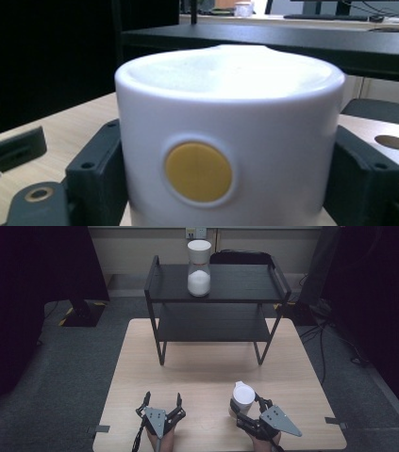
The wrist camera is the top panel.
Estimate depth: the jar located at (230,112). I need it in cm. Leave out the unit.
5.4
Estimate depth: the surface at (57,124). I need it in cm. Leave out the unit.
56.7
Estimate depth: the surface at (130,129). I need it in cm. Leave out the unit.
6.7
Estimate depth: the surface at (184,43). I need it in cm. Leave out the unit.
38.8
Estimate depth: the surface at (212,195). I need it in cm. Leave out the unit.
6.0
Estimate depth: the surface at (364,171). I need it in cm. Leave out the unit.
6.9
